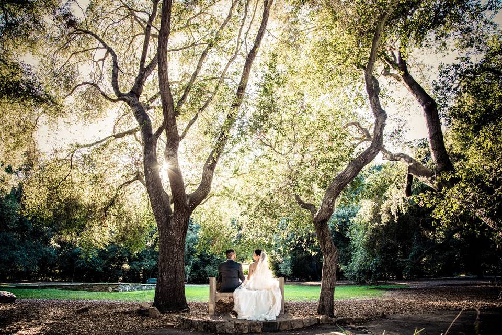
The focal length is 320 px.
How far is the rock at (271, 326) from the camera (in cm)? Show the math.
Edge pixels: (262, 326), (278, 326)
Actual span ≈ 37.1 cm
Span in pixels = 278 - 262 = 16 px
Distance = focal length × actual span / span in pixels = 320 × 37.1 / 16 = 742.0 cm
